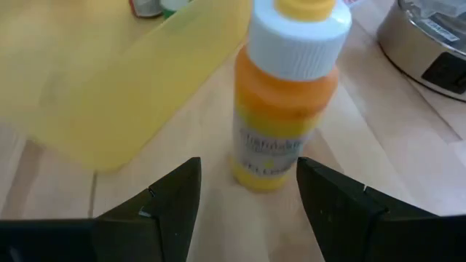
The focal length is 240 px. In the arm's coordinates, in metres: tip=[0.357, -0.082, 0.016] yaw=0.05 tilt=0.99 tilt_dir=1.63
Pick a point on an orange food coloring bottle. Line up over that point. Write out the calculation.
Orange food coloring bottle: pixel (283, 102)
Going straight down, the gripper lands at: (254, 170)
Error right in the image ≈ 0.006 m
Error up in the image ≈ -0.001 m
Image right, in the arm's axes = (cos(yaw), sin(yaw)) = (cos(0.05), sin(0.05)) = (0.999, 0.050)
Image up, in the arm's axes = (-sin(yaw), cos(yaw)) = (-0.050, 0.999)
Move = error right × image right + error up × image up = 0.006 × (0.999, 0.050) + (-0.001) × (-0.050, 0.999) = (0.006, -0.001) m
New position = tip + move = (0.357, -0.082) + (0.006, -0.001) = (0.363, -0.083) m
Distance to move = √(0.006² + (-0.001)²) = 0.006 m
Lined up already (within 0.02 m)? 0.006 < 0.02, so yes
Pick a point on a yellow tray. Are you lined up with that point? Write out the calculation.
Yellow tray: pixel (109, 86)
Going straight down, the gripper lands at: (254, 170)
Error right in the image ≈ -0.064 m
Error up in the image ≈ 0.027 m
Image right, in the arm's axes = (cos(yaw), sin(yaw)) = (cos(0.05), sin(0.05)) = (0.999, 0.050)
Image up, in the arm's axes = (-sin(yaw), cos(yaw)) = (-0.050, 0.999)
Move = error right × image right + error up × image up = -0.064 × (0.999, 0.050) + 0.027 × (-0.050, 0.999) = (-0.065, 0.024) m
New position = tip + move = (0.357, -0.082) + (-0.065, 0.024) = (0.292, -0.058) m
Distance to move = √((-0.065)² + 0.024²) = 0.069 m
Lined up (within 0.02 m)? 0.069 ≥ 0.02, so no
